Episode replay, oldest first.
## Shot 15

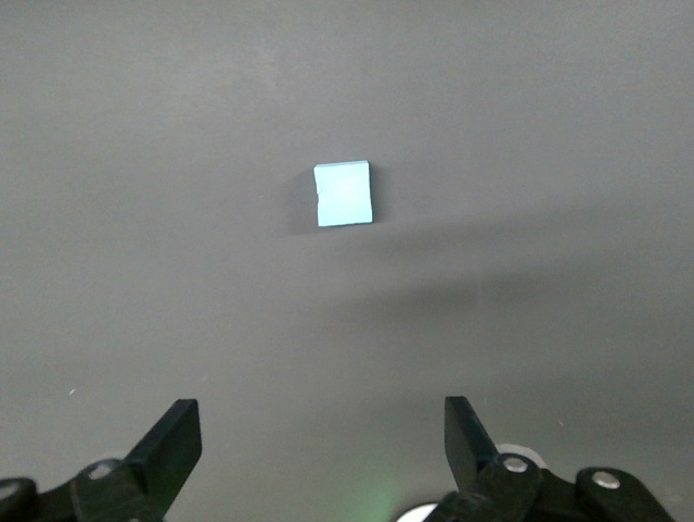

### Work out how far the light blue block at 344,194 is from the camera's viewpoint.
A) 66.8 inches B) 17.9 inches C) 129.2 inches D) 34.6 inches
B

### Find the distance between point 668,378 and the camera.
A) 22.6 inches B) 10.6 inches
A

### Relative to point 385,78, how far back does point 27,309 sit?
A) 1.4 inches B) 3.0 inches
B

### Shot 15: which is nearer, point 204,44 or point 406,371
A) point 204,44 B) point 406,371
A

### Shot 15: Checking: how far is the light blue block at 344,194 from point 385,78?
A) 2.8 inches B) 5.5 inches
B

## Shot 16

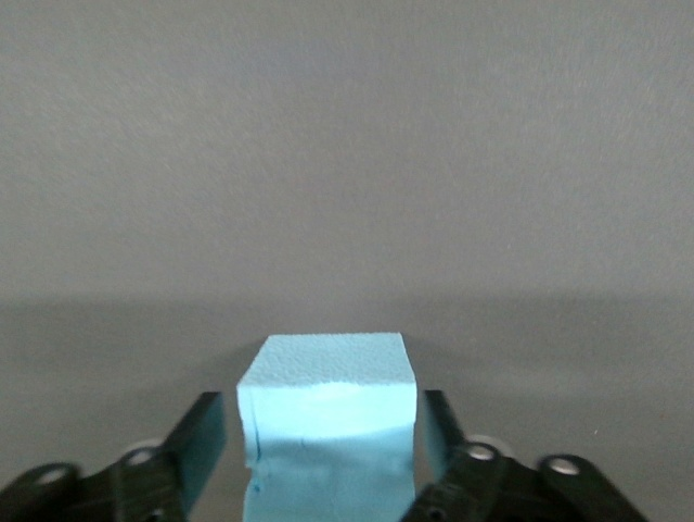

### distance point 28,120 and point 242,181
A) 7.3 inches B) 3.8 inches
B

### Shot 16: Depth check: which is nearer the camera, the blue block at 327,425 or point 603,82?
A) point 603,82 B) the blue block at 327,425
B

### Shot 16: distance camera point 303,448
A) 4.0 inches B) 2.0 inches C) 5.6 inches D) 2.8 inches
C

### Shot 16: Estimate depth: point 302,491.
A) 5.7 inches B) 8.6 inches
A

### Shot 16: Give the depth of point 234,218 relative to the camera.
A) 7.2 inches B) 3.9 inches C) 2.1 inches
A

